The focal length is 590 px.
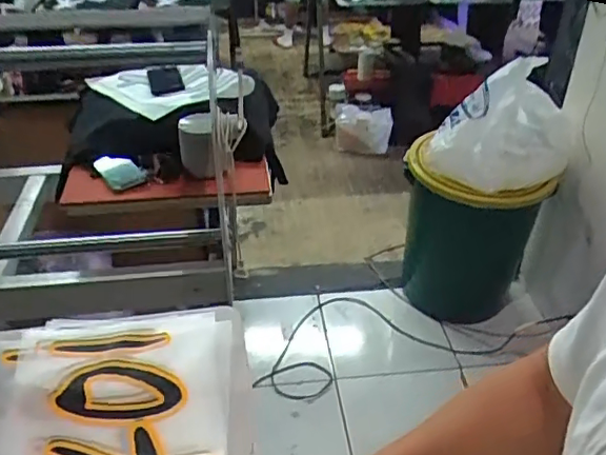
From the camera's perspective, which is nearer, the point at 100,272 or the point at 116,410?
the point at 116,410

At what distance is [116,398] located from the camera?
767 millimetres

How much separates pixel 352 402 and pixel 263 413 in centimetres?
26.3

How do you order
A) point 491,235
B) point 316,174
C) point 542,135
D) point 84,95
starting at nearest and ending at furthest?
1. point 84,95
2. point 542,135
3. point 491,235
4. point 316,174

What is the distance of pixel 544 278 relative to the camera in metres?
1.712

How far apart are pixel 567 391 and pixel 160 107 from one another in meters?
1.000

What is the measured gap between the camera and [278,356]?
1789 mm

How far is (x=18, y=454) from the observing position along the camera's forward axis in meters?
0.701

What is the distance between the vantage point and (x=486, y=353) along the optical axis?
1817mm

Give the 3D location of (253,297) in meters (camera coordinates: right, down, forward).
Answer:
(-0.169, 0.236, 1.987)

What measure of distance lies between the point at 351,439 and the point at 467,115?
97.0 centimetres

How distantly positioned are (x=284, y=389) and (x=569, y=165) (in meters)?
1.025

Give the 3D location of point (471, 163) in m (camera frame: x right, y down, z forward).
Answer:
(0.467, -0.176, 1.627)

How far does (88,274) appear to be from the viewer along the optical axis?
1.031 meters

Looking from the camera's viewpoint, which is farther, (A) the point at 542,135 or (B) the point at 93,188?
(A) the point at 542,135

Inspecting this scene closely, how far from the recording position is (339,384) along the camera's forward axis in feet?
5.644

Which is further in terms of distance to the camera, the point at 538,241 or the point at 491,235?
the point at 491,235

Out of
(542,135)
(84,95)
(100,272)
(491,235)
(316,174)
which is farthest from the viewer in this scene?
(316,174)

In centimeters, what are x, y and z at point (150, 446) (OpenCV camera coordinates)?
(-18.5, 26.6, 71.7)

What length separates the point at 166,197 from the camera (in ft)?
3.637

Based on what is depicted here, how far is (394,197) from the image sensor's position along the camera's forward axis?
9.013 feet

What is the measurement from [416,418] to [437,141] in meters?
0.804

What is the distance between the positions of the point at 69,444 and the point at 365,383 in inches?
45.16
